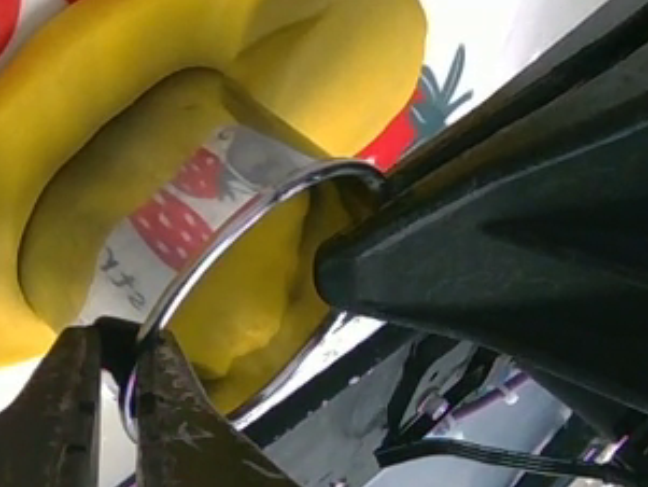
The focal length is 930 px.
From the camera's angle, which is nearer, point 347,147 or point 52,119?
point 52,119

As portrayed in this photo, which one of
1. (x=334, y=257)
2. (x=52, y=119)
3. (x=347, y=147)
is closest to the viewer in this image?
(x=52, y=119)

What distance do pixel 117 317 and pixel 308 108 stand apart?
65 mm

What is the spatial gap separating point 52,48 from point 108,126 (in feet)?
0.070

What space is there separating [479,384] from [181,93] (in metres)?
0.307

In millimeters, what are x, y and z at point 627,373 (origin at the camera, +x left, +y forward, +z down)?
(-47, 162, 21)

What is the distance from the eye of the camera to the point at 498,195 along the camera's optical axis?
5.89 inches

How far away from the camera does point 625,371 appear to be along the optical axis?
162 millimetres

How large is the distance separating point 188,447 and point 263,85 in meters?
0.095

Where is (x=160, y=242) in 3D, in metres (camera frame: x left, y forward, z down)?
(0.025, 0.140, 0.000)

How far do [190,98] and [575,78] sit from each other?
0.059 meters

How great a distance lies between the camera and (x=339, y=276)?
0.169m

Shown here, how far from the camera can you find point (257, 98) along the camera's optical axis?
174 millimetres

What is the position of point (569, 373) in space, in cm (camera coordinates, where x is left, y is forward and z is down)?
(-3.9, 16.5, 2.1)

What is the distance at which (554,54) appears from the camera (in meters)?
0.155

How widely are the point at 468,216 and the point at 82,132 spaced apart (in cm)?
6.2

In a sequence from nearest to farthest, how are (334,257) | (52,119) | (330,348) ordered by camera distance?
(52,119) < (334,257) < (330,348)

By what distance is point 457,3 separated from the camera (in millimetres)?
219

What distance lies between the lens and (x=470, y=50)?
241 millimetres

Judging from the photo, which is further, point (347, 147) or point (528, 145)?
point (347, 147)

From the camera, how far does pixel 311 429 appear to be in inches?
13.34

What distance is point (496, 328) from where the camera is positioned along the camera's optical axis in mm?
168

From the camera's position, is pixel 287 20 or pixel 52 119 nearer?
pixel 52 119
